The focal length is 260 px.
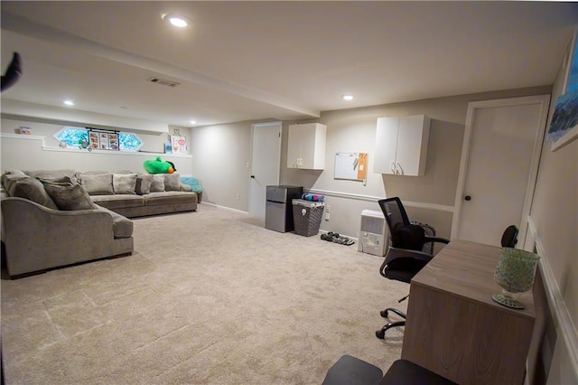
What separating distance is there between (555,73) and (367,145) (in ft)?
7.11

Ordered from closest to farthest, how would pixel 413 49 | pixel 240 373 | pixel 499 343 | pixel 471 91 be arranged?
1. pixel 499 343
2. pixel 240 373
3. pixel 413 49
4. pixel 471 91

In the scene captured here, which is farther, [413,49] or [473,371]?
[413,49]

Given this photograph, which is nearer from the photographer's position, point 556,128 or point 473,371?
point 473,371

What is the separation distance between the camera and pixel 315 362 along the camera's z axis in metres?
1.70

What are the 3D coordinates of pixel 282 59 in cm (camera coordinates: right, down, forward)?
(-6, -124, 243)

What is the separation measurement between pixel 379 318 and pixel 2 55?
397 centimetres

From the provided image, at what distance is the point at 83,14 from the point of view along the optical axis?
71.7 inches

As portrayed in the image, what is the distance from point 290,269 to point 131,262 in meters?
1.90

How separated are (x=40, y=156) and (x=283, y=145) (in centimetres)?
492

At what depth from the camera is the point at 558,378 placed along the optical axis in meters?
0.94

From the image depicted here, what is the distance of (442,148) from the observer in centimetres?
347

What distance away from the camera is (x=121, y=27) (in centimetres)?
198

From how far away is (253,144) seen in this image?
5.86 meters

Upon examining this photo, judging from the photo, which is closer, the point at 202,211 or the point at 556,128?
the point at 556,128

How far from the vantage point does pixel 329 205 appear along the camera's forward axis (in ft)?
15.4

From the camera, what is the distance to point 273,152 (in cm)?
552

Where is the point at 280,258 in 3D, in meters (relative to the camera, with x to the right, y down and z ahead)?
(-0.11, 0.87, 3.47)

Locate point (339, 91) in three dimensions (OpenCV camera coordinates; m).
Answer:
(0.65, -1.30, 3.37)

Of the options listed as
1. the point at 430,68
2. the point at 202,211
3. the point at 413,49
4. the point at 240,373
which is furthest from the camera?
the point at 202,211

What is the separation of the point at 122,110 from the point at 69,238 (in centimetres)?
341

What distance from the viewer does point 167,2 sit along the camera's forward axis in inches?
64.3

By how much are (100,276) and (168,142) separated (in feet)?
16.7
